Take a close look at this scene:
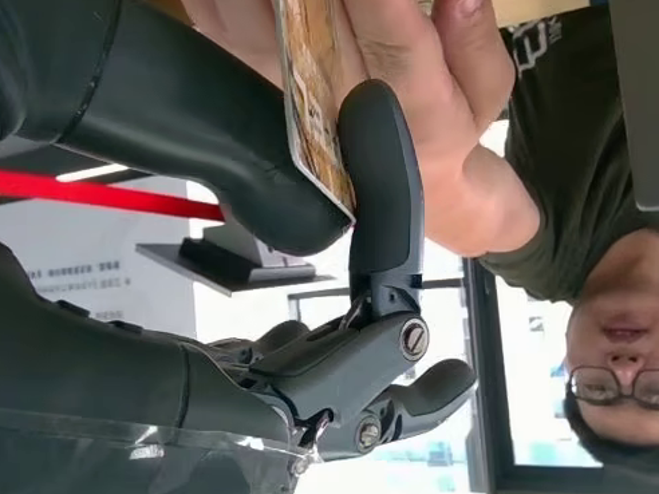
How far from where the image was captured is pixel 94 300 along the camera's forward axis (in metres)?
3.630

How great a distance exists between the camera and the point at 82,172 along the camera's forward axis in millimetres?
3681

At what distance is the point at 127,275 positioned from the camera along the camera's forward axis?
138.86 inches

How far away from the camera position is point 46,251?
12.581 ft

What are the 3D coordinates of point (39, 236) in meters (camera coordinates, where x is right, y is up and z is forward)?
(-1.877, 0.072, 3.874)

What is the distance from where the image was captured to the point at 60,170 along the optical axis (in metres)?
3.767

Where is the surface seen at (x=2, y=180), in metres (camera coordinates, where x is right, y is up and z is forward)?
(-0.534, 0.110, 0.975)

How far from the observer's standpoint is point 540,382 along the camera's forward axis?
136.70 inches

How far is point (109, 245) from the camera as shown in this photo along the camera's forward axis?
360.4cm

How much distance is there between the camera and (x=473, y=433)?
12.029 ft

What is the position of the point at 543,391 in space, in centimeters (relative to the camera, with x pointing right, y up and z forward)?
(131.0, -88.6, 346.3)

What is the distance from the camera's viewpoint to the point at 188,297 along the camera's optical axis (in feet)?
10.878
